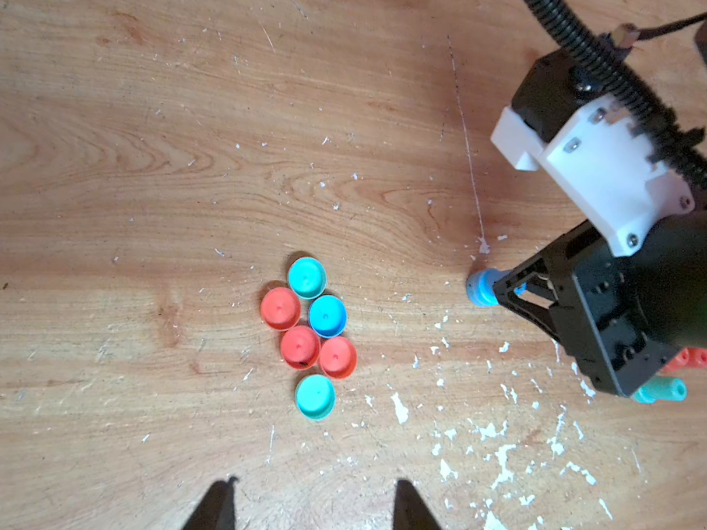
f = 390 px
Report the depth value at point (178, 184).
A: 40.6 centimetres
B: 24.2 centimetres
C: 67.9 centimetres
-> B: 24.2 centimetres
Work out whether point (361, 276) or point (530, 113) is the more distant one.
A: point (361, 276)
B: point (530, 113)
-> A: point (361, 276)
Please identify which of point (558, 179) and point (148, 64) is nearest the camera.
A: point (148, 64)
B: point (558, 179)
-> B: point (558, 179)
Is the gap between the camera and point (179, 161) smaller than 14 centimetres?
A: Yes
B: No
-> B: No
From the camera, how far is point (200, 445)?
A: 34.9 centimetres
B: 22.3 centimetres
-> B: 22.3 centimetres
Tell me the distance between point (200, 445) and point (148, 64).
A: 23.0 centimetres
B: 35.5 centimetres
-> A: 23.0 centimetres
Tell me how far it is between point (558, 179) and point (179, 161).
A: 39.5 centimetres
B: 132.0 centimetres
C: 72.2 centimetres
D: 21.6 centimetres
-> D: 21.6 centimetres
